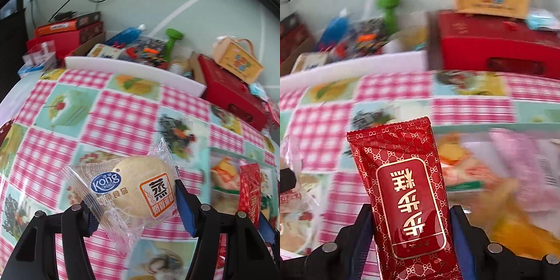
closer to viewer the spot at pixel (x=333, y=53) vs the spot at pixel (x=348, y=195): the spot at pixel (x=348, y=195)
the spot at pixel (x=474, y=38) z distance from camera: 15 inches
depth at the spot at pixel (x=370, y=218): 4 inches
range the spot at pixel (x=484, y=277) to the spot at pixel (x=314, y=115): 13 inches
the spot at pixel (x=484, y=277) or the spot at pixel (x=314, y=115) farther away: the spot at pixel (x=314, y=115)
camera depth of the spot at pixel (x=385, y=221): 4 inches
